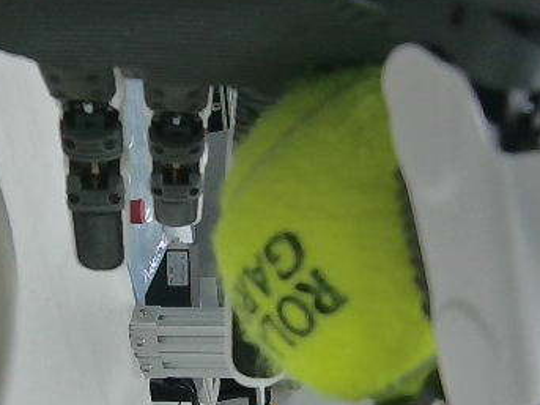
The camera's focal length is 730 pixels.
distance between pixel (262, 311) and pixel (375, 66) (cm): 5
depth at pixel (117, 219) (cm): 18
pixel (447, 148) range from camera (cm): 9
